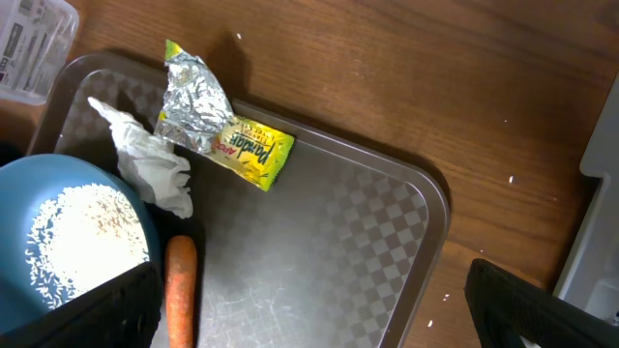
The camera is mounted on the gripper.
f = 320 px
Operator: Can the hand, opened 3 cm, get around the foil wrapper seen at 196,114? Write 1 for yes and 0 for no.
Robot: 0
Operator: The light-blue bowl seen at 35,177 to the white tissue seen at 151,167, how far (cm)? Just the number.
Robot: 12.0
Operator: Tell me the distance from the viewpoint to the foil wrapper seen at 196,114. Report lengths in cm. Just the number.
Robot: 29.0
